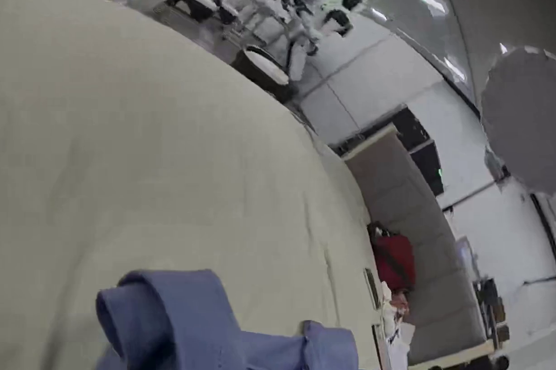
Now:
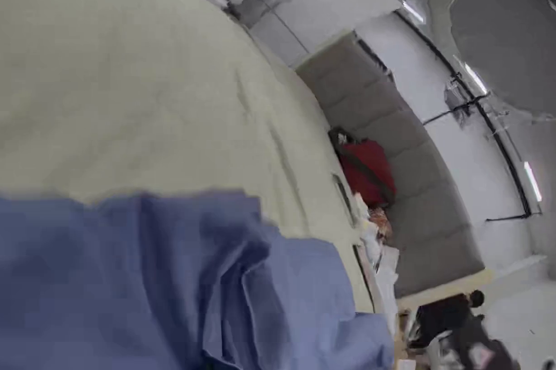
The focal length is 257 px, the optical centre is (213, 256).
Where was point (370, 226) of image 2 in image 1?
[390, 308]
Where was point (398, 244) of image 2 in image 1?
[413, 321]
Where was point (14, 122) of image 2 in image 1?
[228, 287]
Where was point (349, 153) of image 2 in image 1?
[382, 245]
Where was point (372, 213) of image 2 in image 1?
[394, 297]
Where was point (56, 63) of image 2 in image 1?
[232, 247]
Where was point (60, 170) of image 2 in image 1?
[246, 308]
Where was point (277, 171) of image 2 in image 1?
[322, 286]
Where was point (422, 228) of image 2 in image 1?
[435, 308]
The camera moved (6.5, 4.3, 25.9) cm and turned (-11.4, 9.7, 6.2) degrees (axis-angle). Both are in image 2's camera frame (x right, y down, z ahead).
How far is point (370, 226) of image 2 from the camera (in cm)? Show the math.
Match in image 1: (390, 308)
Lens distortion: too large to triangulate
Depth by eye ≈ 61.8 cm
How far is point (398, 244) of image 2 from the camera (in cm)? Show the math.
Match in image 1: (413, 321)
Lens distortion: too large to triangulate
Depth by eye ≈ 73.0 cm
